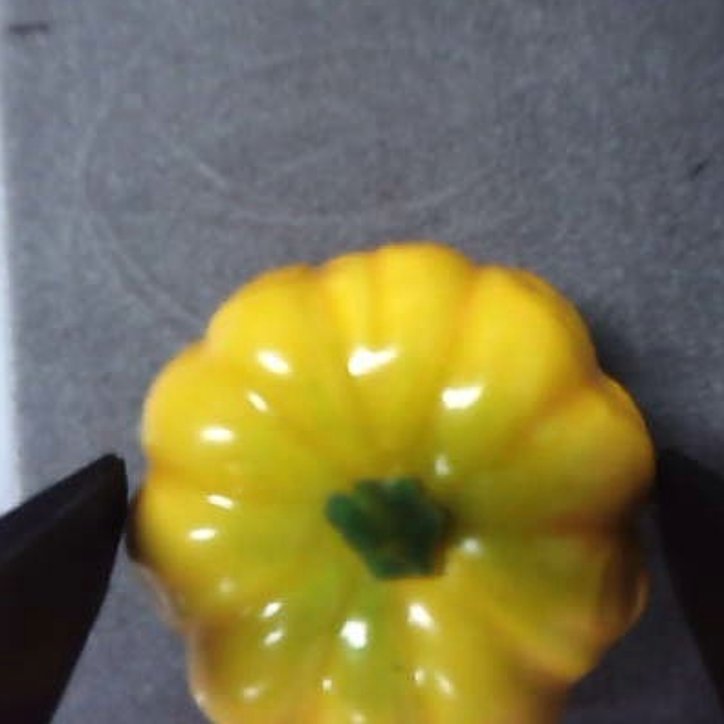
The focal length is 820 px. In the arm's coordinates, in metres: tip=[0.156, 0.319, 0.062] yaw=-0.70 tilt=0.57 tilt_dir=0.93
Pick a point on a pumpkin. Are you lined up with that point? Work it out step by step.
Pumpkin: pixel (413, 376)
Going straight down, the gripper lands at: (396, 479)
Offset right in the image ~ 0.002 m
Offset up in the image ~ 0.015 m
Image right, in the arm's axes = (cos(yaw), sin(yaw)) = (cos(-0.70), sin(-0.70)) = (0.765, -0.644)
Image up, in the arm's axes = (-sin(yaw), cos(yaw)) = (0.644, 0.765)
Move = offset right * image right + offset up * image up = 0.002 * (0.765, -0.644) + 0.015 * (0.644, 0.765) = (0.011, 0.010) m
Goal = tip + move = (0.156, 0.319) + (0.011, 0.010) = (0.167, 0.329) m
Length of the move = sqrt(0.011**2 + 0.010**2) = 0.015 m
Lined up (within 0.02 m)? 0.015 < 0.02, so yes
